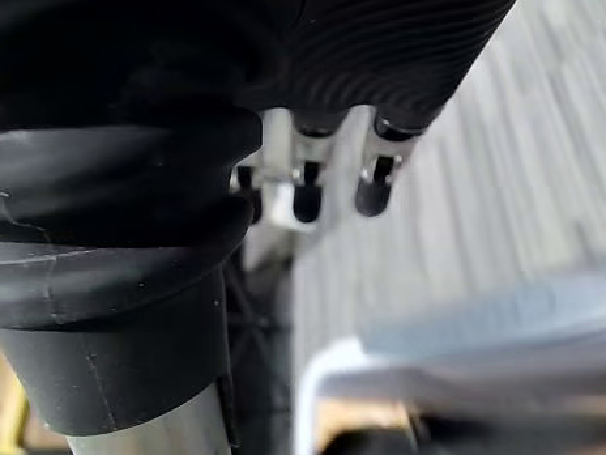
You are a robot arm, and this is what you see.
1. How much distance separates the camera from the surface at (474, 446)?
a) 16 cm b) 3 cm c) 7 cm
a
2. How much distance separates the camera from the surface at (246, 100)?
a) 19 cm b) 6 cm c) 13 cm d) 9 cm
d
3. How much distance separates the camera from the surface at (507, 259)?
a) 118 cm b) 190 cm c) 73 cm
c
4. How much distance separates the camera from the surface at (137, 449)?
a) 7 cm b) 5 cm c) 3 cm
a
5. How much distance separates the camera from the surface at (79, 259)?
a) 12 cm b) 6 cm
b
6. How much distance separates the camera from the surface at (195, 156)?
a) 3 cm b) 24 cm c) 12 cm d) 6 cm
d
